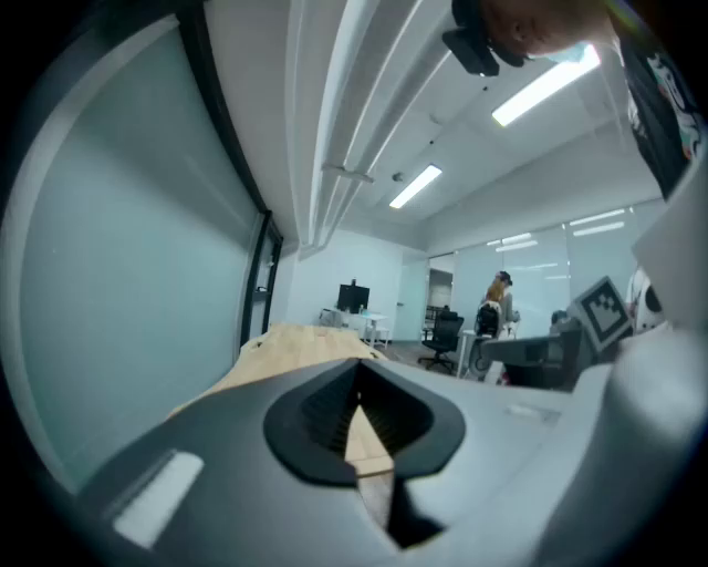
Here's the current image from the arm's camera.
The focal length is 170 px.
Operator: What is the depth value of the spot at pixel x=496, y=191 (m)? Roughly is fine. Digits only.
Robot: 2.59
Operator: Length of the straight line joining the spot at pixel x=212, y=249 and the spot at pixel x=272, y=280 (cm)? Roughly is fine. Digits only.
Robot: 155
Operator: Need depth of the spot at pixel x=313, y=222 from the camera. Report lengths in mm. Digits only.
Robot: 2386
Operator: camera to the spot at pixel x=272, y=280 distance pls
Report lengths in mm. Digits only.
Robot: 2327
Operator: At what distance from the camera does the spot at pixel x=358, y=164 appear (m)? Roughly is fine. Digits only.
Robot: 1.12
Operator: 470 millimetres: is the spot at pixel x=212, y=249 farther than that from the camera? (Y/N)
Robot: Y
